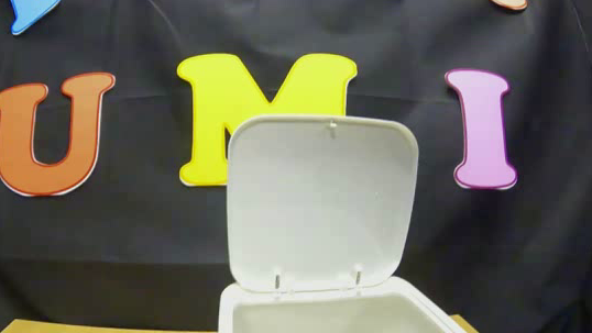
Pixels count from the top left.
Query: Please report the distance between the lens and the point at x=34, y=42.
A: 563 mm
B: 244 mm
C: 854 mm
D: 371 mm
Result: A
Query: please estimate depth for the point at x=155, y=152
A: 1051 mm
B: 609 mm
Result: B
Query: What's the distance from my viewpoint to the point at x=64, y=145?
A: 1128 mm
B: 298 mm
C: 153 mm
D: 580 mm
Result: D
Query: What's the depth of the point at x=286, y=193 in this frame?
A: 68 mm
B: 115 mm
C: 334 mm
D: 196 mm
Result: C
